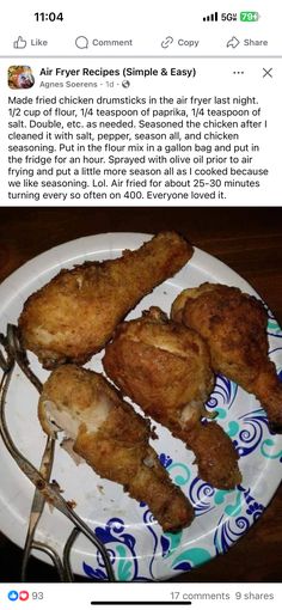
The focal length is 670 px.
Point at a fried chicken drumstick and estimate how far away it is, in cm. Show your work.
Pixel: (172, 386)
Opposite edges: (132, 322), (234, 485)
Apparent size = √((234 − 132)² + (485 − 322)²) = 192 px
True size ≈ 12.5 cm
Depth = focal length × true size / apparent size = 670 × 12.5 / 192 = 43.6 cm
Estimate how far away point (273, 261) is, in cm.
52.4
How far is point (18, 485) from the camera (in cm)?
45.3
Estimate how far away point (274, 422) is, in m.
0.464
